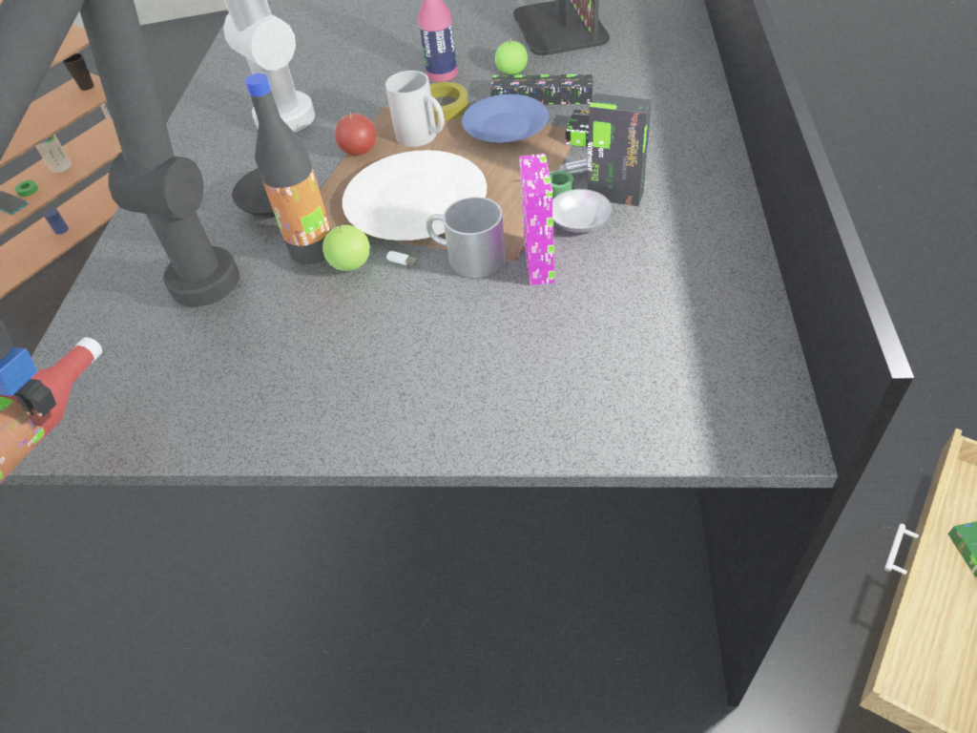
The estimated depth of the plate at pixel (505, 118) from the camera is 1.46m.
The estimated depth of the mug at pixel (472, 247) from the camera is 1.14m.
The estimated depth of the box at pixel (618, 147) from the camera is 1.20m.
